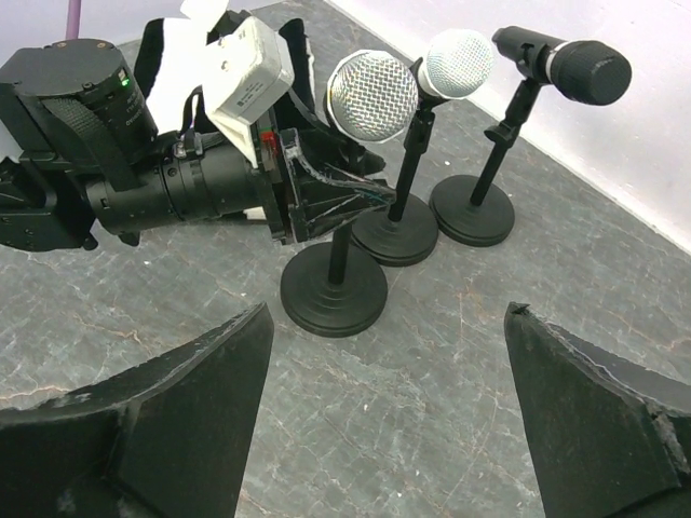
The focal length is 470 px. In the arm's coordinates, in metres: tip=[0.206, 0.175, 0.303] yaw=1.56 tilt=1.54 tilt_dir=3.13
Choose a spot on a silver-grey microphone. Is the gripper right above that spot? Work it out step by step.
Silver-grey microphone: pixel (370, 94)
Going straight down, the gripper lands at: (327, 497)
Gap right in the image ≈ -0.007 m, after correcting for the viewing angle (in raw pixels, the point is right of the landing spot)
Gap up in the image ≈ 0.138 m
Image right, in the arm's axes = (cos(yaw), sin(yaw)) = (cos(1.56), sin(1.56)) = (0.011, 1.000)
Image up, in the arm's axes = (-sin(yaw), cos(yaw)) = (-1.000, 0.011)
Move = gap right × image right + gap up × image up = -0.007 × (0.011, 1.000) + 0.138 × (-1.000, 0.011) = (-0.138, -0.005) m
Target = tip + move = (0.206, 0.175) + (-0.138, -0.005) = (0.068, 0.170) m
Length of the move = √((-0.138)² + (-0.005)²) = 0.138 m
Lined up (within 0.02 m)? 0.138 ≥ 0.02, so no
